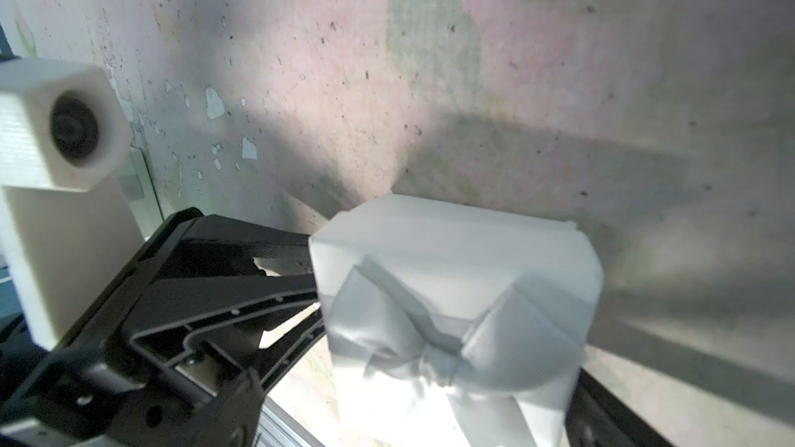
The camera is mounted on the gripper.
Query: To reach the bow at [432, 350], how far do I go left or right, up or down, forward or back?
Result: Head 0.7cm right, 1.8cm up and 0.4cm back.
